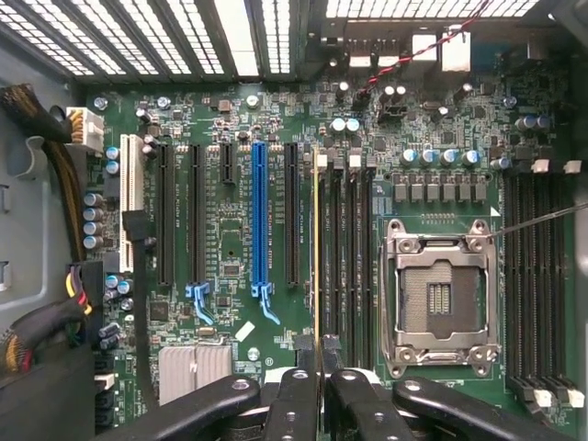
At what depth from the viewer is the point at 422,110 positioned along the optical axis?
0.238 meters

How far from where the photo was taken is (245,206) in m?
0.237

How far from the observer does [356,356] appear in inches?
9.11

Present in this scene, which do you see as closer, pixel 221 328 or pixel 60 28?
pixel 60 28

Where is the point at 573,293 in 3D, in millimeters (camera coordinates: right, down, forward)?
(185, 45, 236)

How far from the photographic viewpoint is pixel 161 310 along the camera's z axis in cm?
23.5

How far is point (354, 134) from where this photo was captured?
0.777ft

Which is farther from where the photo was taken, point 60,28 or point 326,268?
point 326,268

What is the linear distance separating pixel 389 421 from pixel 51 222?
0.218m

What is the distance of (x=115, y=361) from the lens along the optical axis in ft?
0.771

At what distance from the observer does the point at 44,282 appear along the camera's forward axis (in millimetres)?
208

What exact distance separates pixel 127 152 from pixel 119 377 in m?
0.145

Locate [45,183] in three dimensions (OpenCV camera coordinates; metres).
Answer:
(-0.144, -0.024, 0.209)

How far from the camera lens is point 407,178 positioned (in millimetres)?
237

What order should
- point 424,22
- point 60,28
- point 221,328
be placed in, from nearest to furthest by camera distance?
point 60,28, point 424,22, point 221,328

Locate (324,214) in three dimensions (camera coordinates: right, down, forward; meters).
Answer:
(0.021, -0.007, 0.234)

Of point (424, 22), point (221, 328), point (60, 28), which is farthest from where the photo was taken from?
point (221, 328)

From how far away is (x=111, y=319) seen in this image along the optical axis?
0.771ft

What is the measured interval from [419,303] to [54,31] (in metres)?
0.253

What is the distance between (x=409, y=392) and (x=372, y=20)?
193 mm

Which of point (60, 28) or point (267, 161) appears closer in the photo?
point (60, 28)

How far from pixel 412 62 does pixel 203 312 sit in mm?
199

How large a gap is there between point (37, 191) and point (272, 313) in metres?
0.154
